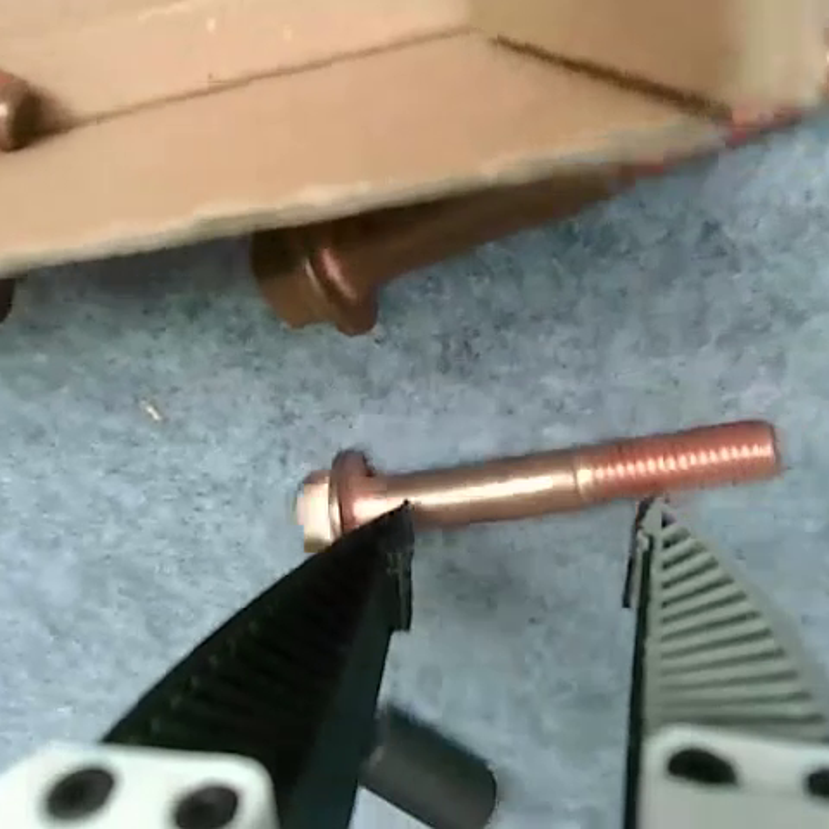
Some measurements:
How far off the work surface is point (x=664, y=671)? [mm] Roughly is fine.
Approximately 29 mm.
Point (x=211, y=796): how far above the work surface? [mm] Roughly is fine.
Approximately 60 mm.
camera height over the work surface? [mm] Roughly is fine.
Approximately 90 mm.
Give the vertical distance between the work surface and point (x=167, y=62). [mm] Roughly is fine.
Approximately 0 mm.
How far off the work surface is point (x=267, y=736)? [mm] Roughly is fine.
Approximately 50 mm.
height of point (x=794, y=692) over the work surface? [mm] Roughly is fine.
Approximately 30 mm.
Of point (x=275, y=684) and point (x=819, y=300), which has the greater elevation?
Point (x=275, y=684).
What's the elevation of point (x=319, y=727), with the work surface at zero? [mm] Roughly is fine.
Approximately 48 mm.
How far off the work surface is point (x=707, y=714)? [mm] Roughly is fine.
Approximately 35 mm.
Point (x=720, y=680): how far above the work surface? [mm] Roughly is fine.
Approximately 29 mm.
